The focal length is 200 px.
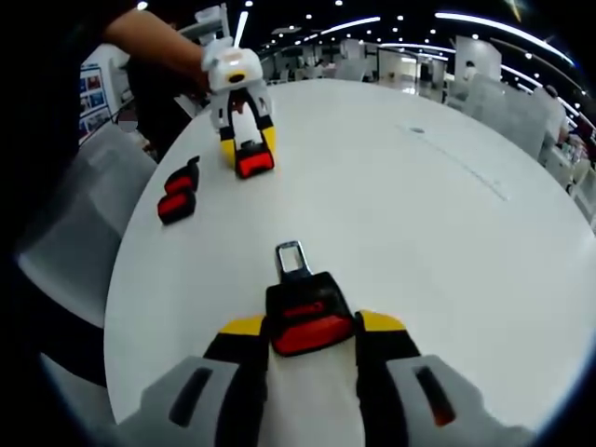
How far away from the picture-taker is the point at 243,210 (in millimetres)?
215

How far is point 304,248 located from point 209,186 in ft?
0.606

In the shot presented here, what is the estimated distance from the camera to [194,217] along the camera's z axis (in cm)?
21.9

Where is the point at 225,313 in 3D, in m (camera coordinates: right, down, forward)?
(-0.062, 0.067, 0.137)

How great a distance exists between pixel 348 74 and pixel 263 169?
1.597m

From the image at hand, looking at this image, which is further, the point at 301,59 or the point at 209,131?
the point at 301,59

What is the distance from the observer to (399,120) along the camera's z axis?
0.411m

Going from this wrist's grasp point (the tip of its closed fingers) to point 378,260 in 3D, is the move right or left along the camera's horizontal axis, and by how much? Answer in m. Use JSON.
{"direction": "right", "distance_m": 0.058}

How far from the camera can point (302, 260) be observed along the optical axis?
0.523 ft

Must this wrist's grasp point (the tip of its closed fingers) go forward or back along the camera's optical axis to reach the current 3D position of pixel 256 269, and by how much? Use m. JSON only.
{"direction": "forward", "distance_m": 0.037}

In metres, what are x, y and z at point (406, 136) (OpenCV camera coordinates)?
(0.208, -0.188, 0.334)

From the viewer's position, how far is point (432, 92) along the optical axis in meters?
3.449

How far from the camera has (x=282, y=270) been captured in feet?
0.500

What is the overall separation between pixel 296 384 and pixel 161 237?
222 millimetres

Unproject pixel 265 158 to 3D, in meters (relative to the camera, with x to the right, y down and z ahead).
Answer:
(-0.051, -0.091, 0.243)

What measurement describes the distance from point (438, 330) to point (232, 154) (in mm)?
321

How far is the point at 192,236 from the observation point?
0.647 ft

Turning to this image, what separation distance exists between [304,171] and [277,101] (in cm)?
60.3

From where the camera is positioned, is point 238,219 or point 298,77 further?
point 298,77

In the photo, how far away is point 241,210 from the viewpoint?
8.50 inches

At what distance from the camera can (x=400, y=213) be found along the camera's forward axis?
0.191m

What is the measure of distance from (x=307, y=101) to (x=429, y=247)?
2.172 ft

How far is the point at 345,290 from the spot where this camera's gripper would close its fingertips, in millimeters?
35

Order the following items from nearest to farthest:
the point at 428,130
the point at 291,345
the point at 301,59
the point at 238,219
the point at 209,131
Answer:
the point at 291,345 < the point at 238,219 < the point at 428,130 < the point at 209,131 < the point at 301,59

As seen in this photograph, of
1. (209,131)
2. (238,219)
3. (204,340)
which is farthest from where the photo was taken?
(209,131)

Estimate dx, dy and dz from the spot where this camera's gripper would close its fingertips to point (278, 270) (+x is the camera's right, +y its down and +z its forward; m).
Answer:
(-0.026, -0.027, 0.035)

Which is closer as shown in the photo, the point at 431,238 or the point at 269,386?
the point at 269,386
